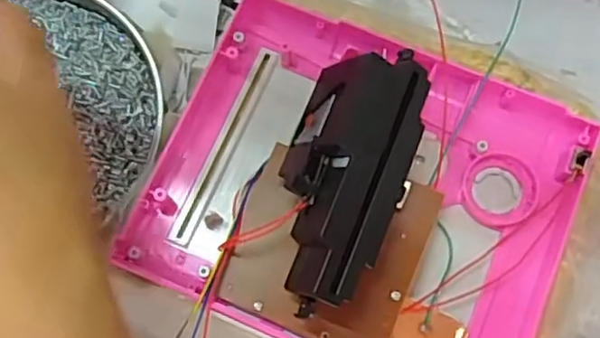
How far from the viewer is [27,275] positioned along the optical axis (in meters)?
0.164

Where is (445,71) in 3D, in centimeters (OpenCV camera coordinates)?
(6.3, -4.2, 27.8)

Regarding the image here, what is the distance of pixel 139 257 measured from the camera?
0.843 feet

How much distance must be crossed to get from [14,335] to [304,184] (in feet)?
0.375

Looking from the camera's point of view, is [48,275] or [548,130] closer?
[48,275]

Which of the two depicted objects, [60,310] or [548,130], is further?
[548,130]

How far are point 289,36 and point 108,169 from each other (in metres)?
0.103

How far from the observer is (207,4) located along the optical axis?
1.073 ft

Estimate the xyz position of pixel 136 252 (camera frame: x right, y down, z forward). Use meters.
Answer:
(-0.065, 0.033, 0.257)

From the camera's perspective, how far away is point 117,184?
11.60 inches

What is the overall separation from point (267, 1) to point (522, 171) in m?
0.132

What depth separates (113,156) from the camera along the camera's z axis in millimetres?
299

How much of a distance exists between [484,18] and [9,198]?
247 mm

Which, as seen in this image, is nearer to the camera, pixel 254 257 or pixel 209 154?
pixel 254 257

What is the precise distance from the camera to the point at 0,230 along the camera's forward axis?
165mm

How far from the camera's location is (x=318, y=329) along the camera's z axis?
0.817 feet

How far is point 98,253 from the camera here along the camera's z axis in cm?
18.0

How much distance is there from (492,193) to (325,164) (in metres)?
0.081

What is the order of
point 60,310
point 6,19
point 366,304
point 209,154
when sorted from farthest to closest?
point 209,154
point 366,304
point 6,19
point 60,310

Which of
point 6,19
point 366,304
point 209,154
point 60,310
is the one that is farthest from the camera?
point 209,154

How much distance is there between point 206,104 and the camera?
280mm

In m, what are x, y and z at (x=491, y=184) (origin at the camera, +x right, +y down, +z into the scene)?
(0.082, 0.007, 0.276)
